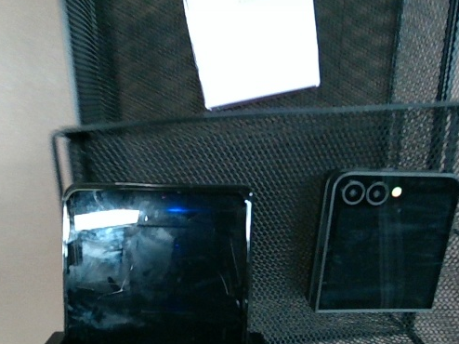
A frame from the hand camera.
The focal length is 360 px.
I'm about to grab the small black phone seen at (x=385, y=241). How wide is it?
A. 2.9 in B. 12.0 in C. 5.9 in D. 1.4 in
A

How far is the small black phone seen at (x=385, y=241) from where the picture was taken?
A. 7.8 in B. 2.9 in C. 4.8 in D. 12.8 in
A

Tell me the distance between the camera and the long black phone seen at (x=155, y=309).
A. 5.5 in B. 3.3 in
A

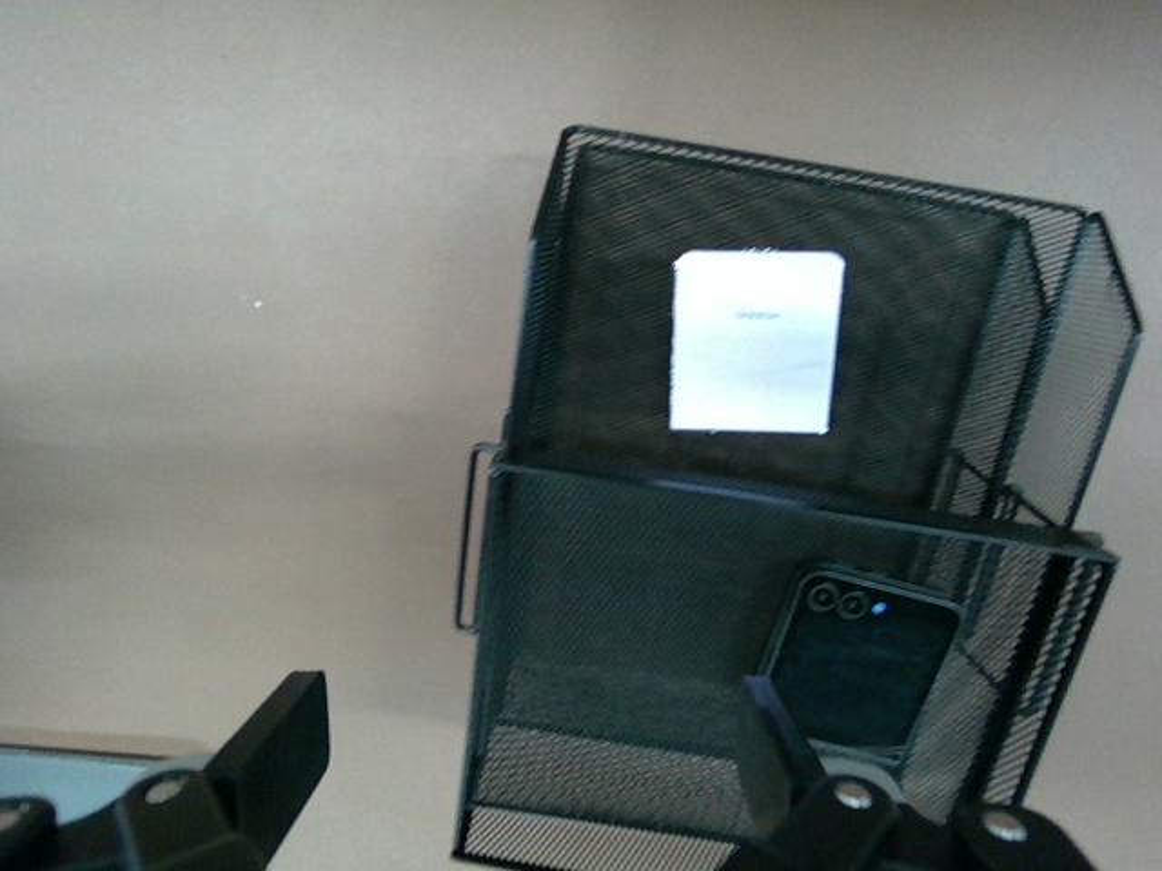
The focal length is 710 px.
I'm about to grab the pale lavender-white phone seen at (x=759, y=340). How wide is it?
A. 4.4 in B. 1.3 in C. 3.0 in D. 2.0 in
C

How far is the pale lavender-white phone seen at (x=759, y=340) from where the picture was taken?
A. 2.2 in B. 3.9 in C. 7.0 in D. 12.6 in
D

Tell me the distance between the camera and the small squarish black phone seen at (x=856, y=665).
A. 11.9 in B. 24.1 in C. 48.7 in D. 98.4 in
A

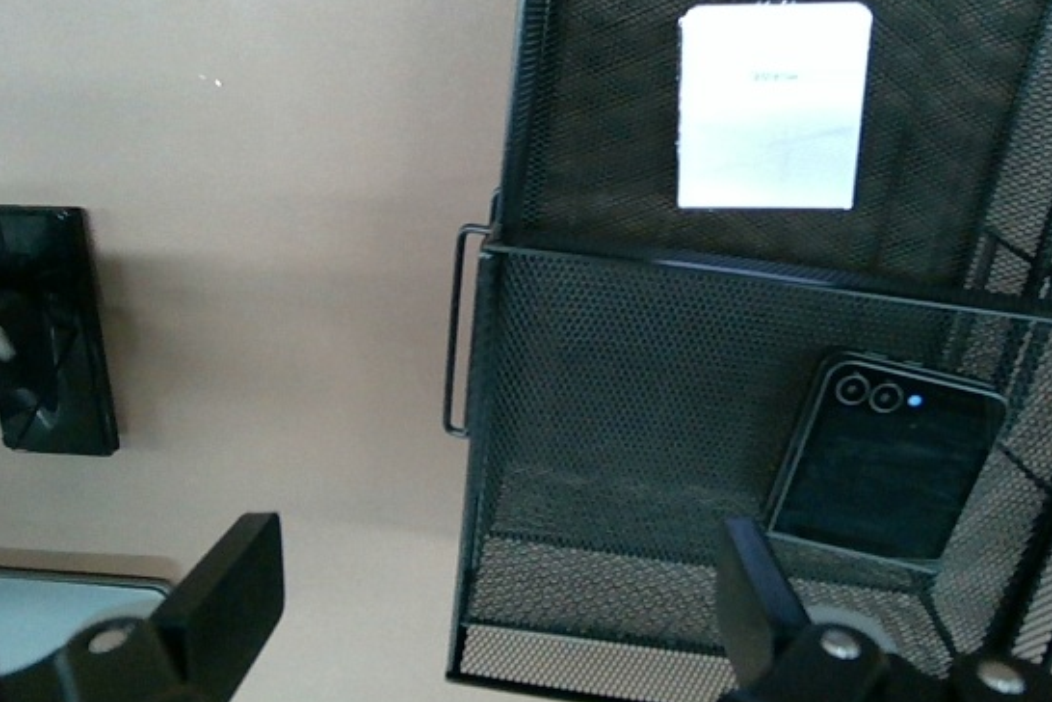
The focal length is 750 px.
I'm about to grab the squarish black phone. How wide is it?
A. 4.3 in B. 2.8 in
B

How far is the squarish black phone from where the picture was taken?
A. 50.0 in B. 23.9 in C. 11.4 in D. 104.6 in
C

